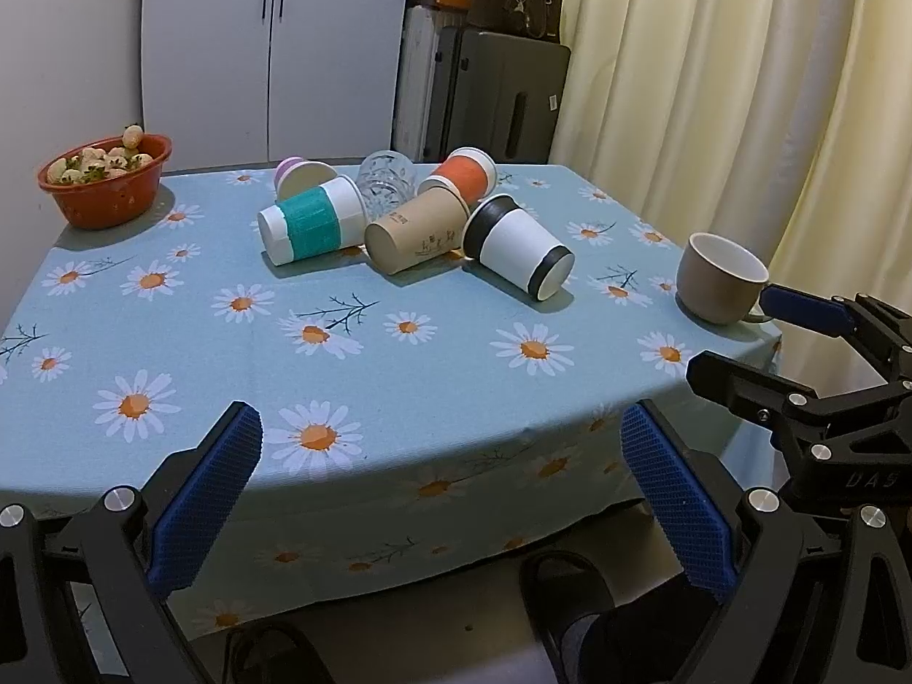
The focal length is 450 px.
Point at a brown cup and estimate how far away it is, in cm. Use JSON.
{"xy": [424, 229], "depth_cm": 40.7}
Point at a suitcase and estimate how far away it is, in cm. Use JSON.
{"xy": [497, 94], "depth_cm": 129.4}
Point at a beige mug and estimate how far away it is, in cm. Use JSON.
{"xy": [724, 278], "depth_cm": 37.8}
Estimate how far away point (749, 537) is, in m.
0.058
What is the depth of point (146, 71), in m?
1.241
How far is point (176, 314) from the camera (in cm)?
32.7
